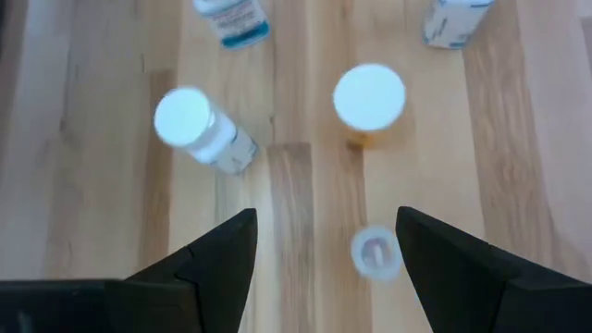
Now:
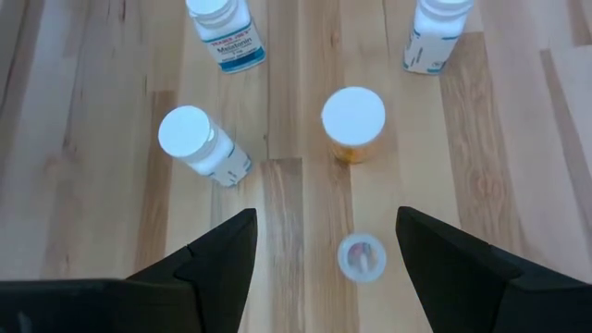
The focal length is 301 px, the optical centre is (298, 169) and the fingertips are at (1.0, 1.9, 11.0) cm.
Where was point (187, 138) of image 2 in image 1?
[186, 124]
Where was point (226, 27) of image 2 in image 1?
out of view
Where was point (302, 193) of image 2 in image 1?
[312, 182]
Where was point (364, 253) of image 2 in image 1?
[379, 248]
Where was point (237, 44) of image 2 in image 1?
[239, 18]
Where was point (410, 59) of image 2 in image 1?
[431, 32]
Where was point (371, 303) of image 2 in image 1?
[386, 299]
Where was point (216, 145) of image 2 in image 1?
[218, 131]
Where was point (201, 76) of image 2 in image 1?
[201, 53]
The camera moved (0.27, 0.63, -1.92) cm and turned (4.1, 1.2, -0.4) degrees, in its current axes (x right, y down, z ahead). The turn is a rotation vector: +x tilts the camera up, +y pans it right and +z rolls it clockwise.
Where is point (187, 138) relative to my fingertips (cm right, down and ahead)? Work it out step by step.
Same point in image 1: (186, 124)
Lens distortion: small
Corrected for the turn = (186, 124) rotated by (-4.1, -1.2, 0.4) degrees = (180, 145)
Shift in x = 180 − 187 = -7 px, too small to triangulate
Depth by eye ≈ 21.0 cm
Right of the camera = (x − centre x) × depth / focal length = (187 − 298) × 21.0 / 301 = -7.7 cm
Down from the camera = (y − centre y) × depth / focal length = (138 − 169) × 21.0 / 301 = -2.2 cm
From the fingertips = (right, down, depth) − fingertips = (-7.7, -2.2, 21.0) − (1.0, 1.9, 11.0) = (-8.7, -4.1, 10.0) cm
Would closing now pinch that exact spot? no
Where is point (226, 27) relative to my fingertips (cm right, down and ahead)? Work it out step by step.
Same point in image 1: out of view, so can't triangulate
Depth by eye ≈ 25.2 cm
Right of the camera ≈ -6.1 cm
Down from the camera ≈ -12.1 cm
From the fingertips = (right, down, depth) − fingertips = (-6.1, -12.1, 25.2) − (1.0, 1.9, 11.0) = (-7.1, -14.0, 14.2) cm
Would closing now pinch that exact spot? no
